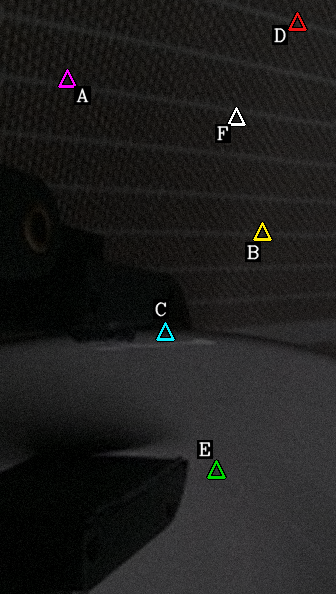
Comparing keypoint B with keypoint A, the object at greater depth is keypoint B.
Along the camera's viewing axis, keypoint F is 7.3 inches out.
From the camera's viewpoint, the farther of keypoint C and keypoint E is keypoint E.
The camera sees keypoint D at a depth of 7.1 inches.
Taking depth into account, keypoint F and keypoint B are 1.7 inches apart.
